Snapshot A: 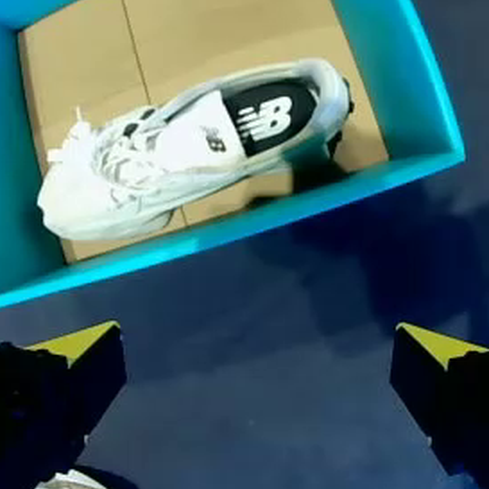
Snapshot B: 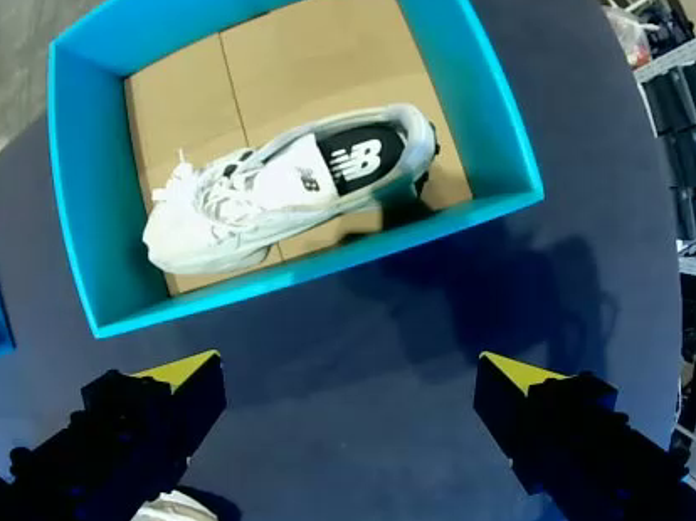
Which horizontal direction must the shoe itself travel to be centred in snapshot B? right
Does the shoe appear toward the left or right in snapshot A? left
